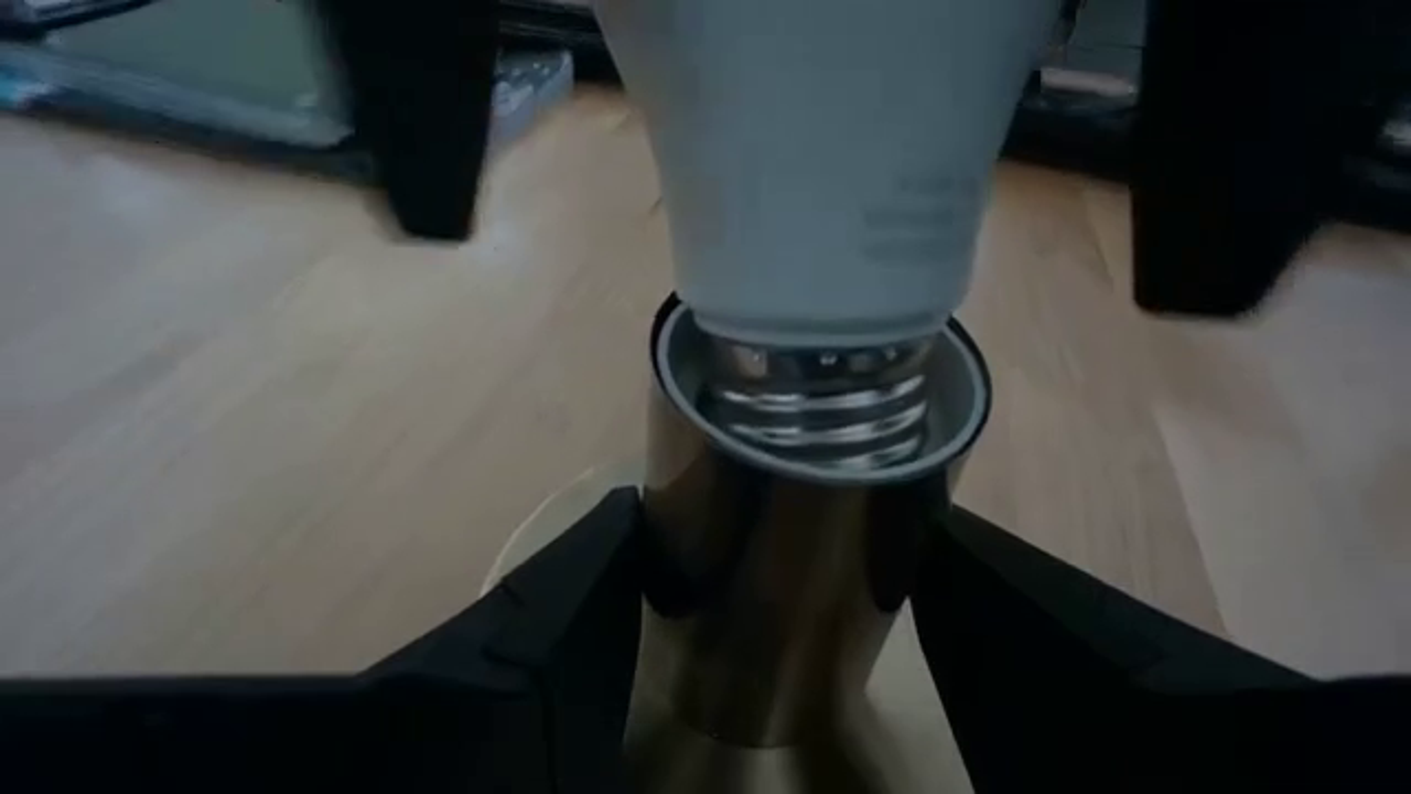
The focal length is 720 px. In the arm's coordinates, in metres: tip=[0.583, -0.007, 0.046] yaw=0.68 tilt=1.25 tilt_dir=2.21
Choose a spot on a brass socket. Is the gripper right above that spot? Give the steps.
Brass socket: pixel (783, 576)
Going straight down, the gripper lands at: (738, 672)
Offset right in the image ≈ -0.002 m
Offset up in the image ≈ -0.019 m, ignoring height (the point only appears above the landing spot because of the viewpoint)
Image right, in the arm's axes = (cos(yaw), sin(yaw)) = (cos(0.68), sin(0.68)) = (0.778, 0.629)
Image up, in the arm's axes = (-sin(yaw), cos(yaw)) = (-0.629, 0.778)
Move = offset right × image right + offset up × image up = -0.002 × (0.778, 0.629) + (-0.019) × (-0.629, 0.778) = (0.010, -0.016) m
Target = tip + move = (0.583, -0.007) + (0.010, -0.016) = (0.593, -0.023) m
Length of the move = √(0.010² + (-0.016)²) = 0.019 m
Lined up (within 0.02 m)? 0.019 < 0.02, so yes
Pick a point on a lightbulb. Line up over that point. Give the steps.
Lightbulb: pixel (821, 155)
Going straight down, the gripper lands at: (738, 672)
Offset right in the image ≈ -0.007 m, ignoring height (the point only appears right of the landing spot because of the viewpoint)
Offset up in the image ≈ -0.010 m, ignoring height (the point only appears above the landing spot because of the viewpoint)
Image right, in the arm's axes = (cos(yaw), sin(yaw)) = (cos(0.68), sin(0.68)) = (0.778, 0.629)
Image up, in the arm's axes = (-sin(yaw), cos(yaw)) = (-0.629, 0.778)
Move = offset right × image right + offset up × image up = -0.007 × (0.778, 0.629) + (-0.010) × (-0.629, 0.778) = (0.001, -0.012) m
Target = tip + move = (0.583, -0.007) + (0.001, -0.012) = (0.584, -0.019) m
Length of the move = √(0.001² + (-0.012)²) = 0.012 m
Already lined up (within 0.02 m)? 0.012 < 0.02, so yes
